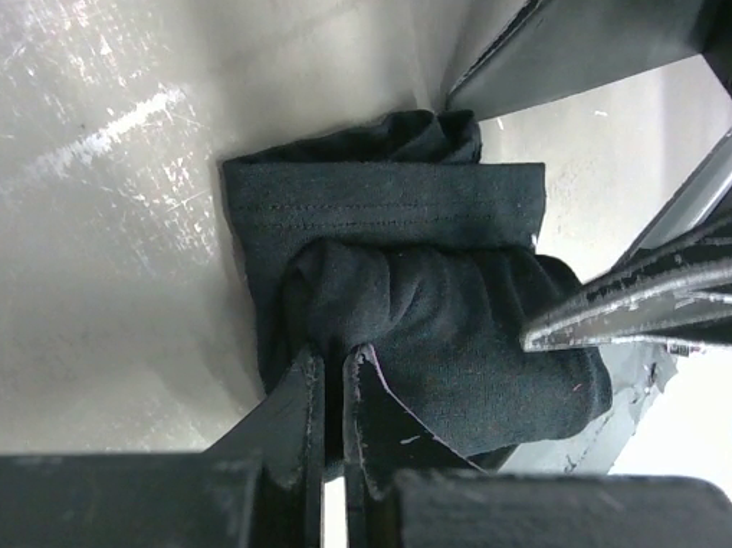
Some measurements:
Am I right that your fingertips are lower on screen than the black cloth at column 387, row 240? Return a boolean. True.
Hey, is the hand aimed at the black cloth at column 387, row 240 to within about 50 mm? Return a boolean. True
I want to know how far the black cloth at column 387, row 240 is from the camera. 150 mm.
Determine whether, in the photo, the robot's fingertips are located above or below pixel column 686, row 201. Below.
